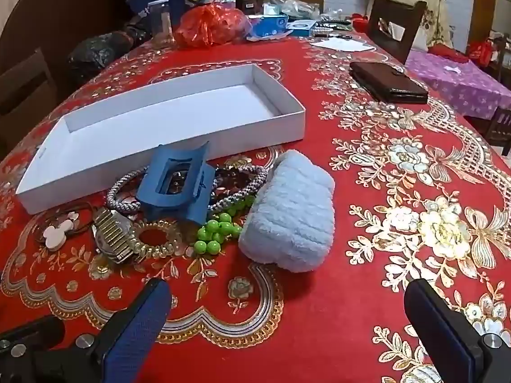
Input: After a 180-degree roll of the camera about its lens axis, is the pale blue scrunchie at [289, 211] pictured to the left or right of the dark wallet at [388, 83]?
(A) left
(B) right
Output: (B)
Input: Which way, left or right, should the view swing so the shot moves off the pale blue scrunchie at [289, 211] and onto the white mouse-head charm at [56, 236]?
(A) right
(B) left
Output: (B)
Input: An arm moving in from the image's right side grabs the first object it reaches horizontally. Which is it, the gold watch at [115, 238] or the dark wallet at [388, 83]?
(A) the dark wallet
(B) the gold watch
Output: (A)
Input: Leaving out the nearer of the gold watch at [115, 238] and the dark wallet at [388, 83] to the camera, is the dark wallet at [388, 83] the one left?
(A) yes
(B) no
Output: (A)
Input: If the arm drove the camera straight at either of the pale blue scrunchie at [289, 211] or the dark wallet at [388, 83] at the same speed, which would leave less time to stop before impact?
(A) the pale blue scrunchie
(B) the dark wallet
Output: (A)
